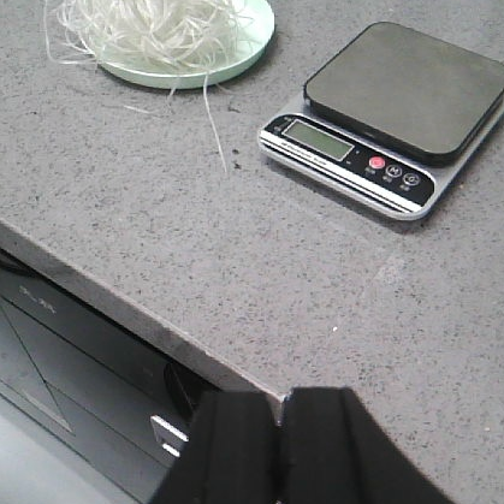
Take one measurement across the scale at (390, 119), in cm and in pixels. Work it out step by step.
True size ~ 14.3 cm
Opposite edges: (325, 64), (461, 166)
Apparent size = sqrt((461 - 325)**2 + (166 - 64)**2) = 170 px
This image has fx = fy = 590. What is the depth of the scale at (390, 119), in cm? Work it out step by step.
Distance = focal length * true size / apparent size = 590 * 14.3 / 170 = 49.6 cm
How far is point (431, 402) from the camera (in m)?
0.353
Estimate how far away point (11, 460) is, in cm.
116.3
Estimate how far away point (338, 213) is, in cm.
44.4
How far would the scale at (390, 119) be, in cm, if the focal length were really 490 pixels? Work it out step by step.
Distance = focal length * true size / apparent size = 490 * 14.3 / 170 = 41.2 cm
